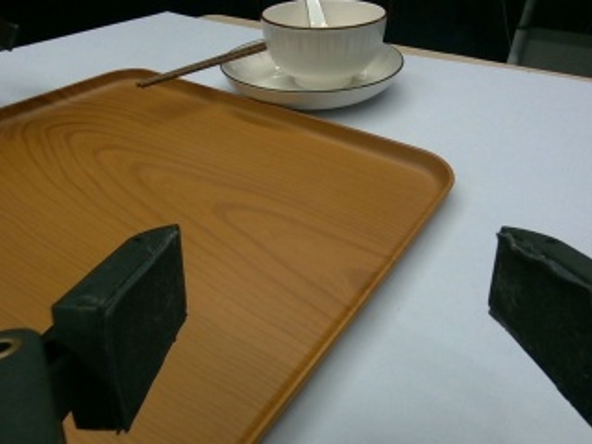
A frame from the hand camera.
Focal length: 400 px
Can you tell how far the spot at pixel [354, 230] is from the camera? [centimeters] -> about 23.7 centimeters
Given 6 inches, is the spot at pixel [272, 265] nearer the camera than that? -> no
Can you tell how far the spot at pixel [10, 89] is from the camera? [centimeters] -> about 44.1 centimeters
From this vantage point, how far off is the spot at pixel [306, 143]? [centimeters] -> about 32.1 centimeters
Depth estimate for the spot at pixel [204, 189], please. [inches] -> about 10.8 inches
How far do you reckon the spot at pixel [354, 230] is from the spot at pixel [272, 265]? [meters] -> about 0.054 meters
